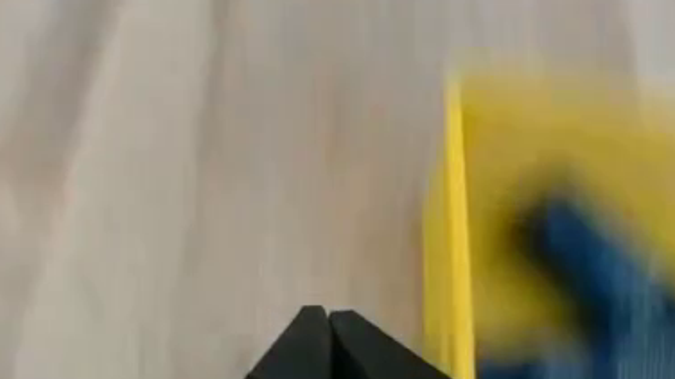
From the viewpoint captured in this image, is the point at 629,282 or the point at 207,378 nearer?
the point at 207,378

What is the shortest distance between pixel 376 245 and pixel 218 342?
0.213ft

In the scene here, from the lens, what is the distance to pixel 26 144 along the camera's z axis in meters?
0.20

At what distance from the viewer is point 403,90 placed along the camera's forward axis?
238mm

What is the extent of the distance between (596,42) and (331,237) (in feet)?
0.49

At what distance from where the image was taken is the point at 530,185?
0.753 feet

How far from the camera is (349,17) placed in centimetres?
24.7

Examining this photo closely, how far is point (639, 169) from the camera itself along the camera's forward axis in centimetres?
23.2

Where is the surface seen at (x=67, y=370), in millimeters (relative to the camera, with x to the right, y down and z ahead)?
(-84, 56, 171)

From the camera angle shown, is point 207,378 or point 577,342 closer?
point 207,378

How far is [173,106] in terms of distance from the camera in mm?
214

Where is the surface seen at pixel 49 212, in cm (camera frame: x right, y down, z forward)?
(-9.8, 0.8, 18.9)

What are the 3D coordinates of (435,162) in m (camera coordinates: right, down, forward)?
(0.036, -0.010, 0.228)

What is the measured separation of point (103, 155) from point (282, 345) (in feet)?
0.47

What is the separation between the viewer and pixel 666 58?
0.898 ft

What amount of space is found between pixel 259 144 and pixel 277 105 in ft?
0.06

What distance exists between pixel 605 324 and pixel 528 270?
3.0 cm

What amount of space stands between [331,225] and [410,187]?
0.03m

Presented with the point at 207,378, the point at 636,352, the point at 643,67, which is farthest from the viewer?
the point at 643,67

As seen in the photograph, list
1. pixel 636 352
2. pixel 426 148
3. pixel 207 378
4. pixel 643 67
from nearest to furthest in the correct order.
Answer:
pixel 207 378
pixel 636 352
pixel 426 148
pixel 643 67

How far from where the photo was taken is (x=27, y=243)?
183 mm

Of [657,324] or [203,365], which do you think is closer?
[203,365]

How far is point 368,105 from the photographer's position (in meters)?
0.23
